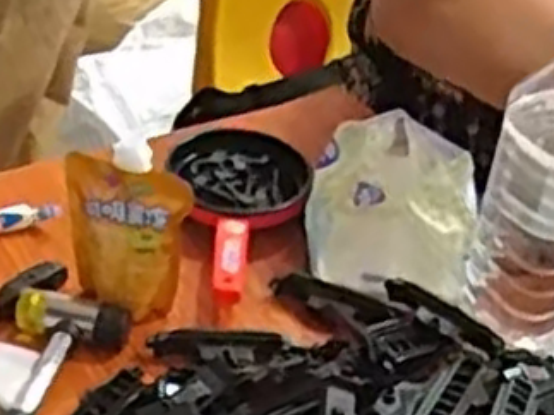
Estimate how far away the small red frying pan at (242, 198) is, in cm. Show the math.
Edge pixels: (178, 143), (237, 299)
Physical span ≈ 10.4 cm
Span in the image = √((237 - 178)² + (299 - 143)²) = 167 px
Focal length ≈ 1130 px
Distance = focal length · physical span / span in the image = 1130 · 10.4 / 167 = 70.4 cm
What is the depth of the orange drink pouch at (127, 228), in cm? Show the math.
Edge pixels: (132, 171), (133, 321)
Physical span ≈ 8.4 cm
Span in the image = √((133 - 132)² + (321 - 171)²) = 150 px
Distance = focal length · physical span / span in the image = 1130 · 8.4 / 150 = 63.3 cm
